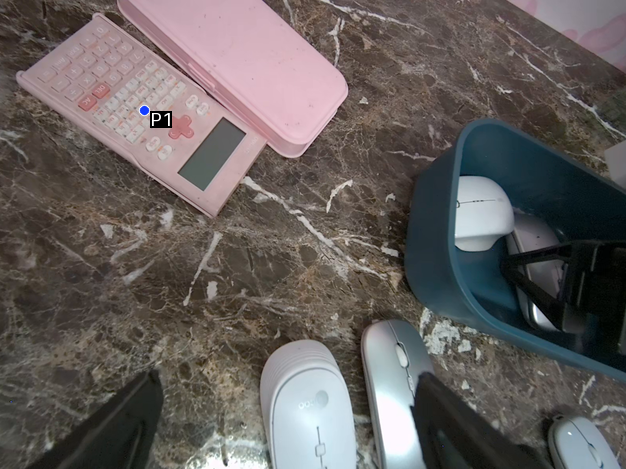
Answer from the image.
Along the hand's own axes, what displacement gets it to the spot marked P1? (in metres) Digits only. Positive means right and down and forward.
[-0.105, -0.077, 0.153]
